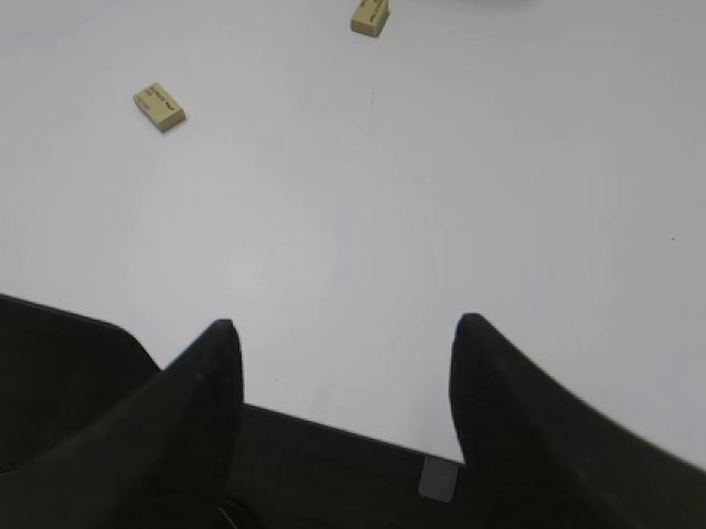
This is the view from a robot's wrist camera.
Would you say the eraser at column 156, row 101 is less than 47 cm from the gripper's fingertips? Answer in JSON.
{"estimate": true}
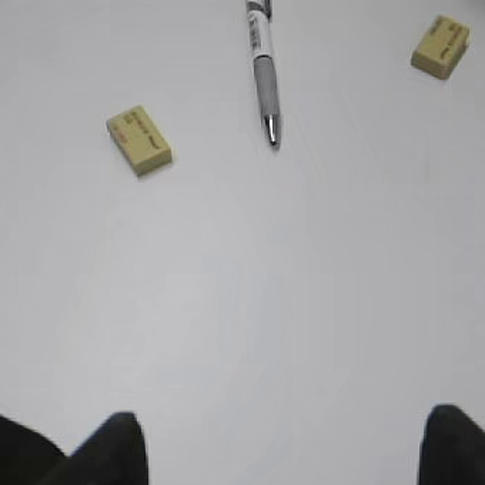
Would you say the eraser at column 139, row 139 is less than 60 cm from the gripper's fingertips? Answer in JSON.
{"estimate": true}
